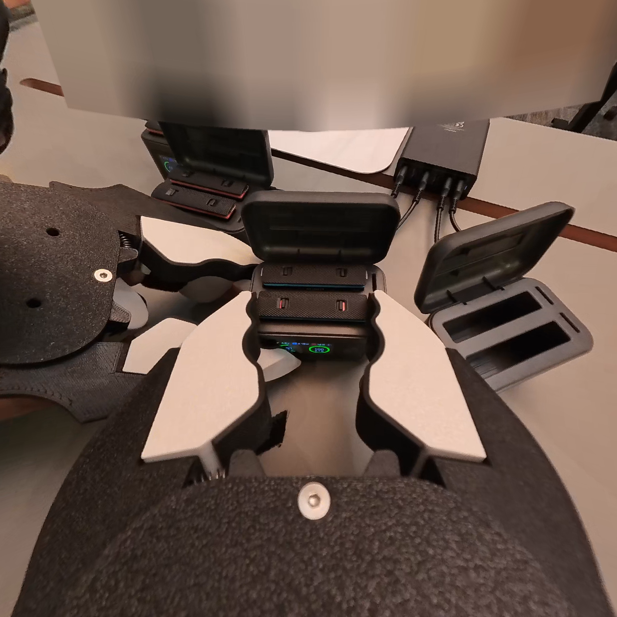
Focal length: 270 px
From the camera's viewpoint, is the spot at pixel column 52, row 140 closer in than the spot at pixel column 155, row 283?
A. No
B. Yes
A
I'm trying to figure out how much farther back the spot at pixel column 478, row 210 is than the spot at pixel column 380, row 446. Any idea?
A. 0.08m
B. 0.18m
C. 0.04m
B
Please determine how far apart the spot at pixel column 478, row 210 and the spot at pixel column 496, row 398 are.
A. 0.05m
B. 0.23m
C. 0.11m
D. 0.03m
B
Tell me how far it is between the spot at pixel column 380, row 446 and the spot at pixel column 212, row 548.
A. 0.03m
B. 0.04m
B
